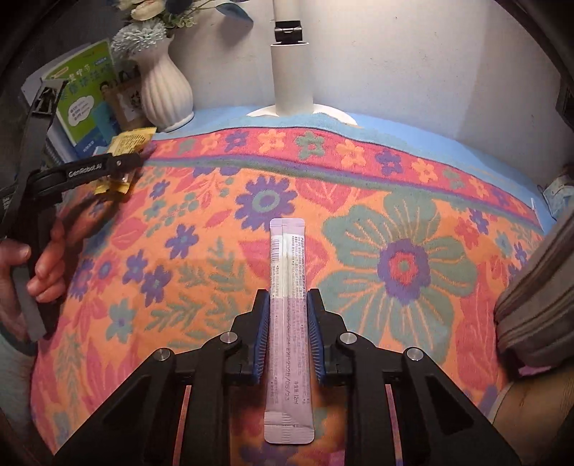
- Calculate the distance from the long lilac stick sachet at (287,286) to the spot at (342,62). It may not be in the frame, in which case answer "can't see it".
- 30.5 centimetres
- Report the depth value at the spot at (168,171).
- 21.4 centimetres
- How far is the spot at (307,357) located from the spot at (184,172)?
- 20.5 centimetres
